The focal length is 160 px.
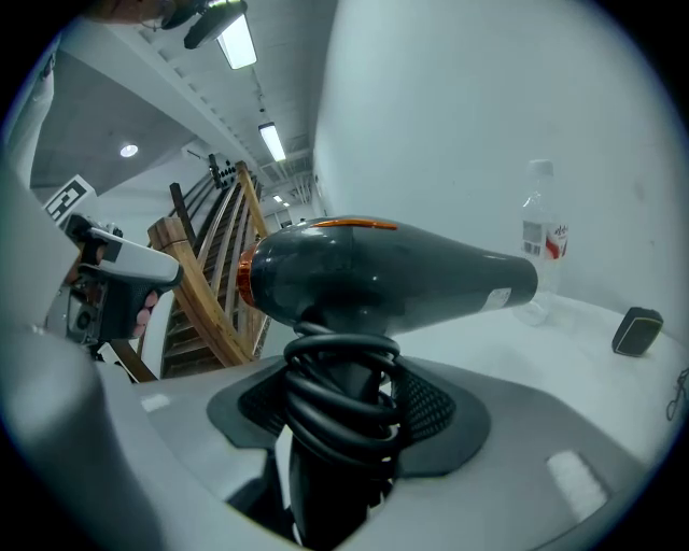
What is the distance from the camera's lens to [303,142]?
8.576 feet

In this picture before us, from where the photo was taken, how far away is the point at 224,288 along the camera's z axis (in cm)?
127.8

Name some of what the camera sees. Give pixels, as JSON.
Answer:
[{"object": "water bottle", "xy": [540, 242]}]

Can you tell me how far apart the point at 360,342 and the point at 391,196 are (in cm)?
90.0

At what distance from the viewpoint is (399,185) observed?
696mm

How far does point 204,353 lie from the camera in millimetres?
1305

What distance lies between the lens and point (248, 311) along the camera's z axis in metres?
1.55

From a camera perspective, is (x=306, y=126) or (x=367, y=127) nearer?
(x=367, y=127)

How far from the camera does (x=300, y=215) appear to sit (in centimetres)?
478.1

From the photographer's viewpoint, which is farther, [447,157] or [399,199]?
[399,199]

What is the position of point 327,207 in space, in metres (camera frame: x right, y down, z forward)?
(-0.333, -1.358, 3.140)

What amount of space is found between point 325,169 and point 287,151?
1.24m

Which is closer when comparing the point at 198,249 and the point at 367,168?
the point at 367,168

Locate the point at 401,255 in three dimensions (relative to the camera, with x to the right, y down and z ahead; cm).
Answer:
(3.5, -1.1, 9.6)

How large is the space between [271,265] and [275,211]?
5.27 metres

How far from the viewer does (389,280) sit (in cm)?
9.5

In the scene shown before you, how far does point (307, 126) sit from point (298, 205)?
2.70m

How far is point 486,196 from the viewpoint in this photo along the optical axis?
32.7 centimetres
